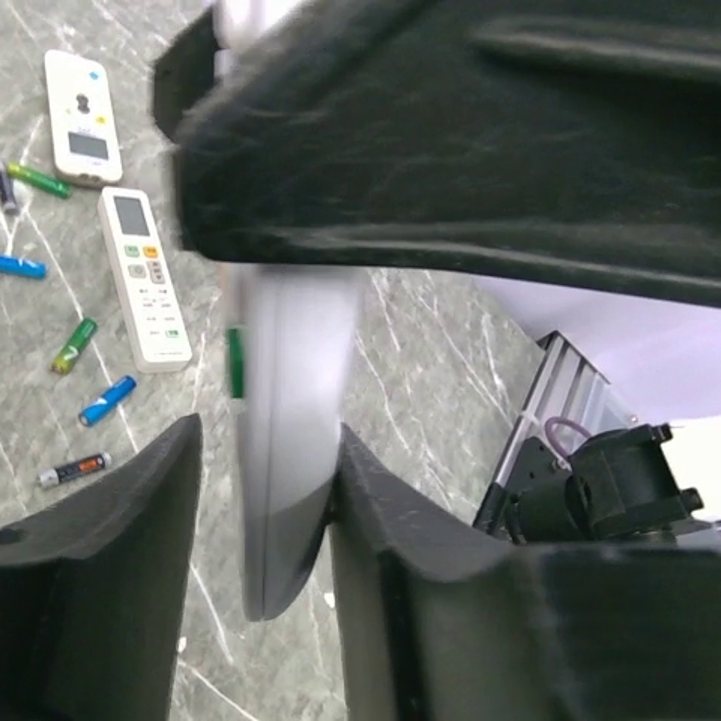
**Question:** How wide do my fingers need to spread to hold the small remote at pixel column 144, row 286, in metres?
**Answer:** 0.038 metres

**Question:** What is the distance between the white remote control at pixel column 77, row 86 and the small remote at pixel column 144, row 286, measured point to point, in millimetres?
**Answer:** 193 millimetres

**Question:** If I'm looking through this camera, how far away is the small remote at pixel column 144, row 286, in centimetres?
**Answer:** 41.3 centimetres

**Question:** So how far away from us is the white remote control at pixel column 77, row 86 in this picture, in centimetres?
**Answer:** 47.2 centimetres

